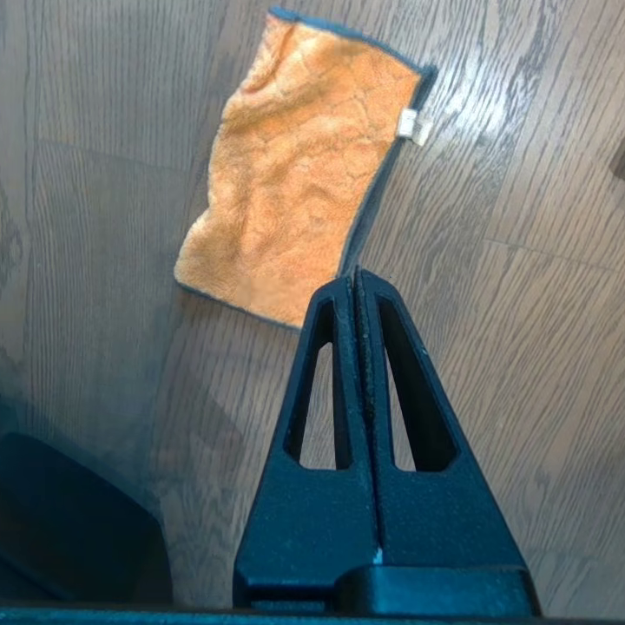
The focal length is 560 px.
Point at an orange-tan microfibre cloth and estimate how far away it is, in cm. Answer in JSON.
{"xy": [304, 153], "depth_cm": 44.4}
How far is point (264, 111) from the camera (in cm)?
42.9
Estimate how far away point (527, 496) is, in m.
0.571
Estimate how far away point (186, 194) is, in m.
0.469
